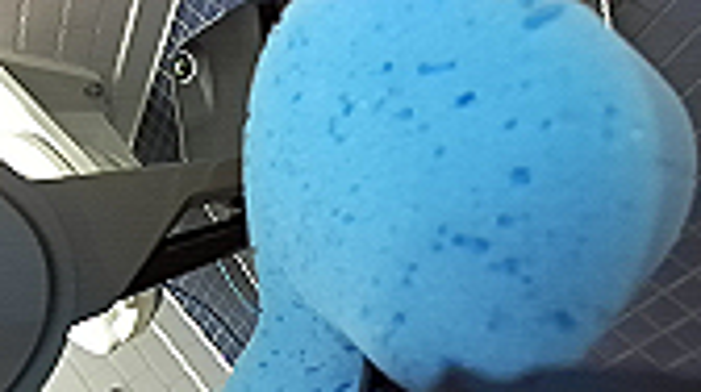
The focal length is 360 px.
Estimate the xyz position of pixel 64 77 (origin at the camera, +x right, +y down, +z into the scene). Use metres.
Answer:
(-0.663, -0.294, 0.869)

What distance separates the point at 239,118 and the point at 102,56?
586mm

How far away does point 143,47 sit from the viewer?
96.5 cm

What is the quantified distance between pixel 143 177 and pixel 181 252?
2.37 inches

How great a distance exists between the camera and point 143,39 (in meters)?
0.951

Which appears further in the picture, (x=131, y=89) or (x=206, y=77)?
(x=131, y=89)

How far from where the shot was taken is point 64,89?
885 millimetres

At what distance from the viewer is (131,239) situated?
20.1 cm

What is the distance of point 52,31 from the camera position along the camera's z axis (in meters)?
0.818

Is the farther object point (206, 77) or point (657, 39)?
point (206, 77)

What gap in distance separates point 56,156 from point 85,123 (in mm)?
255

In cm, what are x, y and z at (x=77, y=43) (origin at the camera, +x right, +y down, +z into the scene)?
(-62.6, -37.0, 85.9)

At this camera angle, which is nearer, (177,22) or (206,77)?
(206,77)

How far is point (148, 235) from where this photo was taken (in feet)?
0.684

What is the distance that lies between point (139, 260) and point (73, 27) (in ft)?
3.007

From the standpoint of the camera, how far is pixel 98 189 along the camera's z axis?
18.9cm

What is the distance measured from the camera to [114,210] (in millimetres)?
194

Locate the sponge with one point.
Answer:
(461, 189)
